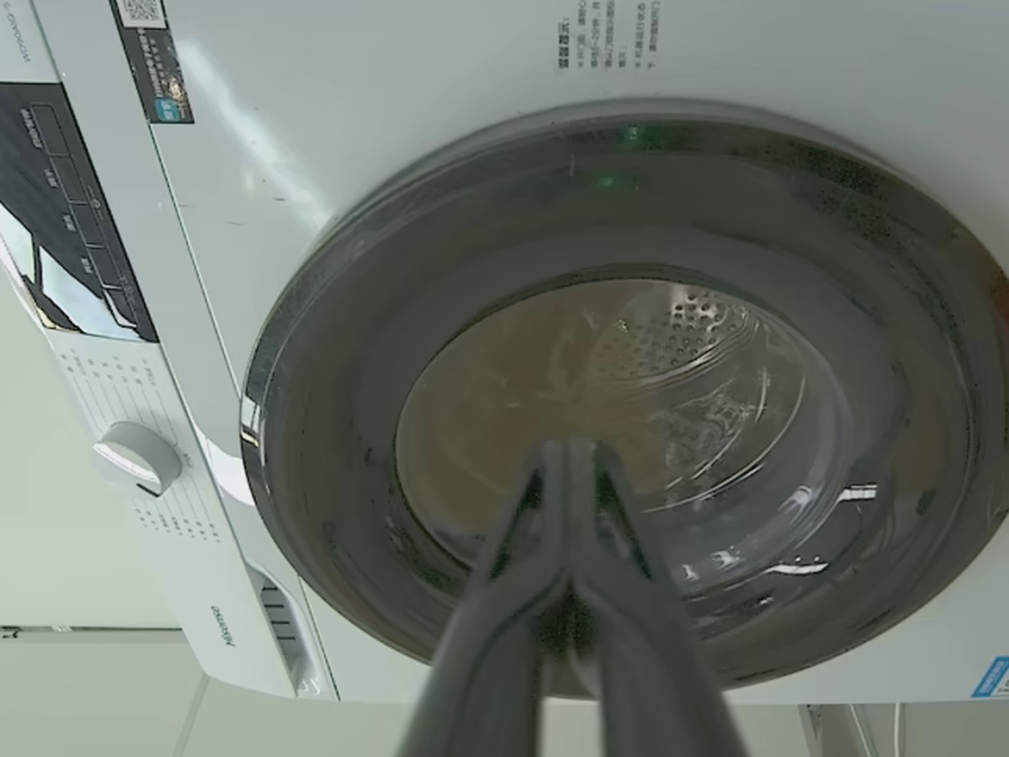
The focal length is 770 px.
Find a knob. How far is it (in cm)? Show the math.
Position in the image: (143, 461)
Opposite edges: (107, 432), (171, 483)
Apparent span = sqrt((171 - 107)^2 + (483 - 432)^2) = 82 px
Real span: about 5.3 cm
Distance from the camera = focal length * real span / apparent span = 770 * 5.3 / 82 = 49.8 cm
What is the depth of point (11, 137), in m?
0.404
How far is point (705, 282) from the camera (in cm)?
42.0
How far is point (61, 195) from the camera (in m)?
0.420
